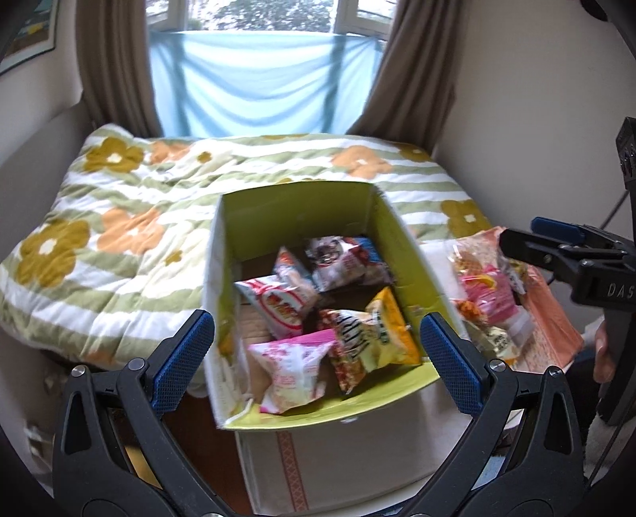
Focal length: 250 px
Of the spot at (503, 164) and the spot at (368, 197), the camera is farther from the spot at (503, 164).
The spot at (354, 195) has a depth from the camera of 0.40 m.
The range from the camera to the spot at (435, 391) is 0.28 m.
